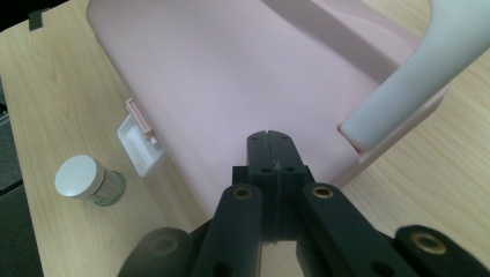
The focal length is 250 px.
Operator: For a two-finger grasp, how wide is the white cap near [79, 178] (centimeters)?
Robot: 4.2 centimeters
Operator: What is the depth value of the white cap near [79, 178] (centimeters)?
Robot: 23.1 centimeters
